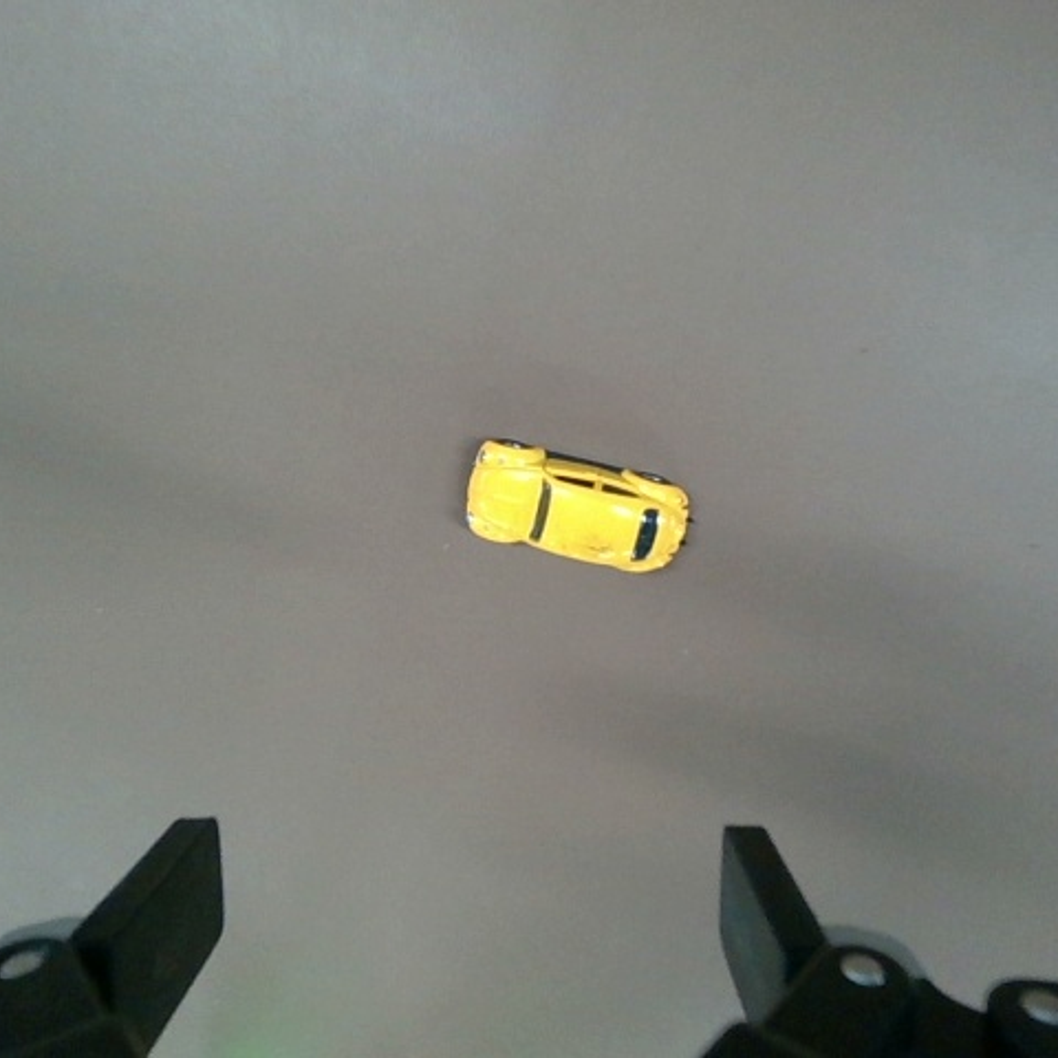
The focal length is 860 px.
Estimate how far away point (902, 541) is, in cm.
41.6
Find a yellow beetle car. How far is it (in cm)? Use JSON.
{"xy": [565, 505], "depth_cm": 39.1}
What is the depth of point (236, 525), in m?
0.44
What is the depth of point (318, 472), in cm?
43.0
